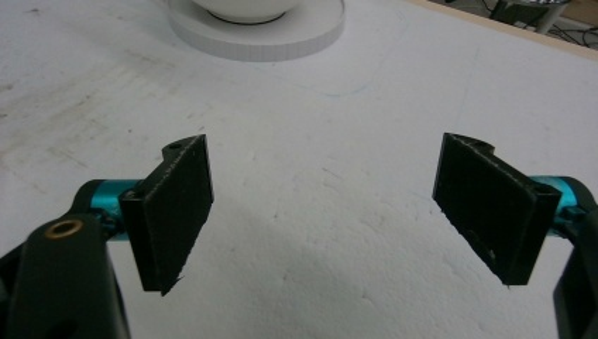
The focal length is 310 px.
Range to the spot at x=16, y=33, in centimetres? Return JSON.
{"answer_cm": 25.1}

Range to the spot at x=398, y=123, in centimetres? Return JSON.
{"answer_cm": 21.4}

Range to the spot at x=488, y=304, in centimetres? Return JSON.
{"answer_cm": 14.1}

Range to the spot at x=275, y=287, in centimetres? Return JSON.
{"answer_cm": 14.0}

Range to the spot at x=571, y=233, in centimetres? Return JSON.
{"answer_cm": 6.9}

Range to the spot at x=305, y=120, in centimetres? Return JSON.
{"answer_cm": 21.0}

